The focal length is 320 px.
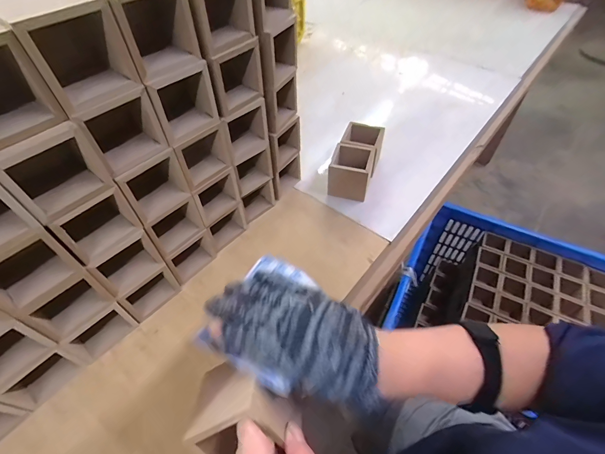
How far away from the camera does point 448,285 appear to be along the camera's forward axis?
0.956m

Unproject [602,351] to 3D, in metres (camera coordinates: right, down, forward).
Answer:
(0.233, 0.096, 0.245)

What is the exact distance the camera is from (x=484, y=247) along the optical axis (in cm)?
83.7

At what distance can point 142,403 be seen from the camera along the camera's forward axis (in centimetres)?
32.6

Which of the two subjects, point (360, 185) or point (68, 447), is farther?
point (360, 185)

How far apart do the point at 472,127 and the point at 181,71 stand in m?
0.537

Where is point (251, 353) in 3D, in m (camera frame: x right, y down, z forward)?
(-0.037, 0.094, 0.234)

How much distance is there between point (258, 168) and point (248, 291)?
22.9 cm

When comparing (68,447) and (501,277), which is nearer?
(68,447)

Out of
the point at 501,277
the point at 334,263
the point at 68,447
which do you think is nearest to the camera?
the point at 68,447

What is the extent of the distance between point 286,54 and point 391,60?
47.5 centimetres

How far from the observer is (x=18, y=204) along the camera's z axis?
0.746ft

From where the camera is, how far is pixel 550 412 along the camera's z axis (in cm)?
24.9

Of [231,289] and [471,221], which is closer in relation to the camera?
[231,289]

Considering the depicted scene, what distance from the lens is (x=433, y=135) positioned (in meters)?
0.645

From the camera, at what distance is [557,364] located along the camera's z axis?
266 mm

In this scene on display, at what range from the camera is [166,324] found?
1.255ft

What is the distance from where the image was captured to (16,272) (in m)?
0.286

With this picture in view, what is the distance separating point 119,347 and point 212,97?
300 mm

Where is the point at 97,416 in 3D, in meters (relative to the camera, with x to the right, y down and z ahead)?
(-0.208, 0.193, 0.321)

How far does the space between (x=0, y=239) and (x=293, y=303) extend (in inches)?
8.79

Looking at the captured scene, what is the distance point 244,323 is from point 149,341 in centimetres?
19.0

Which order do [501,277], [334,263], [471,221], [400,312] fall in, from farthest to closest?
[400,312] → [471,221] → [501,277] → [334,263]
